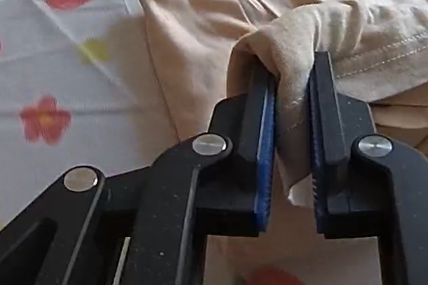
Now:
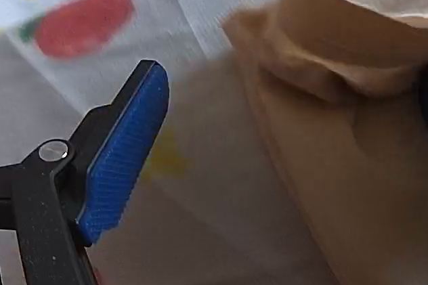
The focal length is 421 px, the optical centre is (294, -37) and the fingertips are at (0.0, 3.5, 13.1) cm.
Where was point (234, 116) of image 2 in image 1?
[139, 40]
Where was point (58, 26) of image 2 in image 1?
out of view
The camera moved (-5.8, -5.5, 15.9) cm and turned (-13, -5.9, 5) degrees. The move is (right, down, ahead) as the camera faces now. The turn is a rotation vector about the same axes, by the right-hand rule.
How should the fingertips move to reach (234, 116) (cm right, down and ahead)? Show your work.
Match in image 1: (139, 40)
Lens distortion: large, but it mostly cancels out here
With the camera's turn undone = (139, 40) rotated by (13, 5.9, -5) degrees = (192, -47)
Shift in y = -47 - 116 = -163 px
Pixels from centre = -47 - (-37) = -10 px
Depth = (focal length × move down - pixels from centre × move ahead) / shift = (421 × (-5.5) - (-10) × 15.9) / (-163) = (-2315.5 - (-159)) / (-163) = -2156.5 / (-163) = 13.2 cm
Right of the camera ≈ -2.0 cm
Down from the camera ≈ 5.1 cm
Offset = (right, down, depth) - fingertips = (-2.0, 5.1, 13.2) - (0.0, 3.5, 13.1) = (-2.0, 1.6, 0.1) cm
Between the fingers? maybe
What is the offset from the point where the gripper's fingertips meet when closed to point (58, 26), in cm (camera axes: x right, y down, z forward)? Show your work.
Match in image 1: out of view, so can't triangulate
Estimated depth ≈ 15.4 cm
Right of the camera ≈ -9.8 cm
Down from the camera ≈ 2.6 cm
Offset = (right, down, depth) - fingertips = (-9.8, 2.6, 15.4) - (0.0, 3.5, 13.1) = (-9.8, -0.9, 2.3) cm
Between the fingers? no
